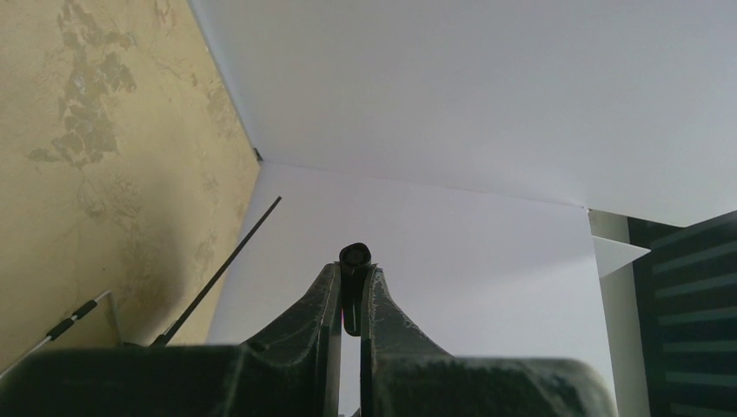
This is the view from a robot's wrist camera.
the point at (448, 29) distance from lens: 58.7 centimeters
the point at (700, 361) distance from lens: 179.6 centimeters
the point at (619, 228) distance from lens: 226.4 centimeters
the point at (284, 224) distance from lens: 98.1 centimeters
the point at (535, 27) distance from lens: 56.0 centimeters
the point at (315, 306) distance from lens: 10.0 centimeters
